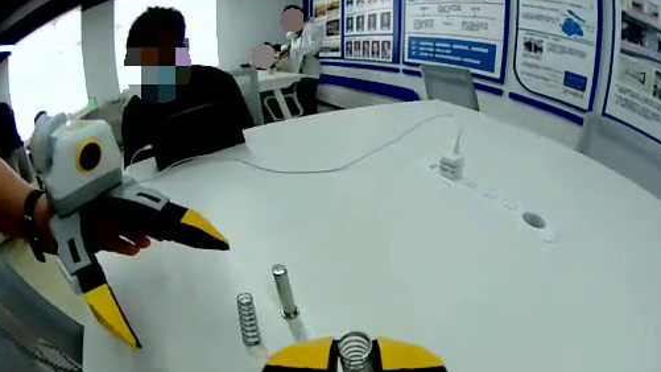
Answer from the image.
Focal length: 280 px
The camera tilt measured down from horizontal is 28°.
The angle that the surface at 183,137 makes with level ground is 80°.
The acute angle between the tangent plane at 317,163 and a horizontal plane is 0°.
